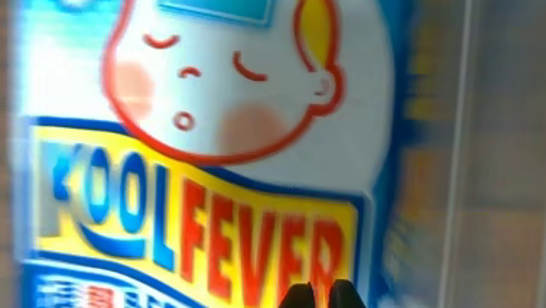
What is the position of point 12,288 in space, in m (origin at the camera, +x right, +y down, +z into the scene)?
(-0.091, 0.047, 0.175)

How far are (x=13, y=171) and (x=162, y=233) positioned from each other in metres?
0.07

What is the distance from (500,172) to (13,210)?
171 millimetres

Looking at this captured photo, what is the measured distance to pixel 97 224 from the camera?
13.5 cm

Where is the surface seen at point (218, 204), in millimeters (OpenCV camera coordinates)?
(-14, 14, 130)

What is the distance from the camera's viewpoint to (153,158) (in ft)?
0.43

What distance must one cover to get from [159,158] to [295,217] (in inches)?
1.59

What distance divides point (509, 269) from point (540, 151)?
4.5 centimetres

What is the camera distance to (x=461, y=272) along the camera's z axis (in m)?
0.16

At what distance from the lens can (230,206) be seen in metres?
0.13

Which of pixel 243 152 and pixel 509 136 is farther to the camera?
pixel 509 136

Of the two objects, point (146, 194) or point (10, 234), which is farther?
point (10, 234)

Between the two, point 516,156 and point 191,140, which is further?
point 516,156

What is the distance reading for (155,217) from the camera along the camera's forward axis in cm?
13.2

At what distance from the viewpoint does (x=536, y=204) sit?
0.524 feet

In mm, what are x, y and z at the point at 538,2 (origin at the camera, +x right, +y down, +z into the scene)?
(92, -52, 152)

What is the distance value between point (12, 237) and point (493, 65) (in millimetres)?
178

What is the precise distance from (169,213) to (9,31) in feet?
0.29

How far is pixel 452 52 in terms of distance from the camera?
0.15 metres

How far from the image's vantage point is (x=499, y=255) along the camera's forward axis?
0.16 metres

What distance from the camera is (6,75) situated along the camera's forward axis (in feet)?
0.55
